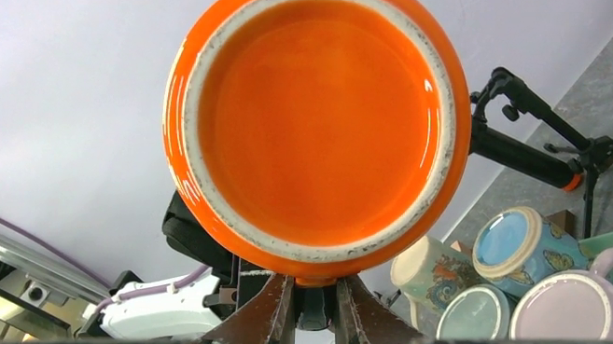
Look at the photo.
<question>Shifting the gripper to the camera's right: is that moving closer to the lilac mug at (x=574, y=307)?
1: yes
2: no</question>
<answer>1</answer>
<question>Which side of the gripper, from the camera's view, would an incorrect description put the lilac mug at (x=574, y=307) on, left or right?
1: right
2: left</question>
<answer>2</answer>
